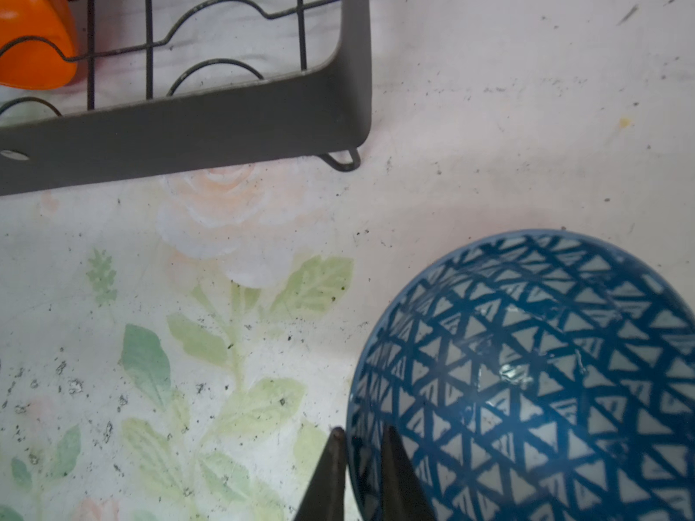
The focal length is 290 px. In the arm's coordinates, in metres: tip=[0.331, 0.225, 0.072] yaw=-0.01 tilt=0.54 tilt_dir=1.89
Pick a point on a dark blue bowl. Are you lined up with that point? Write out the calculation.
Dark blue bowl: pixel (541, 383)
Going straight down, the gripper lands at: (365, 439)
Error right in the image ~ 0.069 m
Error up in the image ~ 0.008 m
Image right, in the arm's axes = (cos(yaw), sin(yaw)) = (cos(-0.01), sin(-0.01)) = (1.000, -0.010)
Image up, in the arm's axes = (-sin(yaw), cos(yaw)) = (0.010, 1.000)
Move = error right * image right + error up * image up = 0.069 * (1.000, -0.010) + 0.008 * (0.010, 1.000) = (0.069, 0.007) m
Goal = tip + move = (0.331, 0.225) + (0.069, 0.007) = (0.400, 0.232) m
Length of the move = sqrt(0.069**2 + 0.007**2) = 0.069 m
Lined up (within 0.02 m)? 0.069 >= 0.02, so no
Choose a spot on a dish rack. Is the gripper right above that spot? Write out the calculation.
Dish rack: pixel (180, 131)
Going straight down, the gripper lands at: (365, 439)
Error right in the image ~ -0.077 m
Error up in the image ~ 0.103 m
Image right, in the arm's axes = (cos(yaw), sin(yaw)) = (cos(-0.01), sin(-0.01)) = (1.000, -0.010)
Image up, in the arm's axes = (-sin(yaw), cos(yaw)) = (0.010, 1.000)
Move = error right * image right + error up * image up = -0.077 * (1.000, -0.010) + 0.103 * (0.010, 1.000) = (-0.076, 0.104) m
Goal = tip + move = (0.331, 0.225) + (-0.076, 0.104) = (0.255, 0.329) m
Length of the move = sqrt((-0.076)**2 + 0.104**2) = 0.129 m
Lined up (within 0.02 m)? 0.129 >= 0.02, so no
